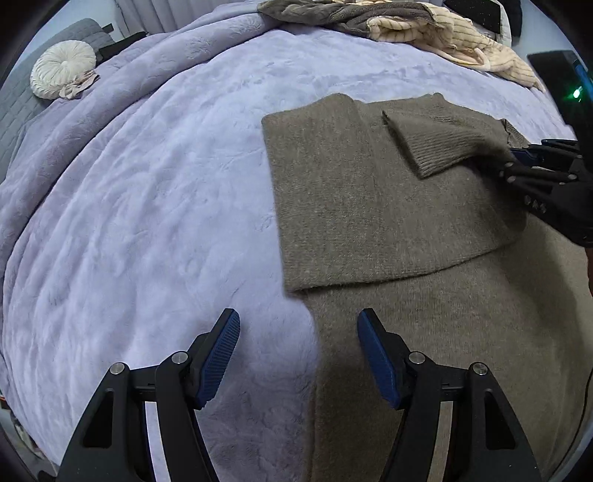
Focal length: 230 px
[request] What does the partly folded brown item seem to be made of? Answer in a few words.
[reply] Soft knitted fabric.
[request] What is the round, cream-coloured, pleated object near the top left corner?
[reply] It looks like a round pleated cushion.
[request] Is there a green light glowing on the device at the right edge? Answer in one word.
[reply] Yes
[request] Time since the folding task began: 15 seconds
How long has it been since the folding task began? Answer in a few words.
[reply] 15 seconds
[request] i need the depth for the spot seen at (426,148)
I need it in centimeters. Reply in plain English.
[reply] Roughly 14.7 cm.
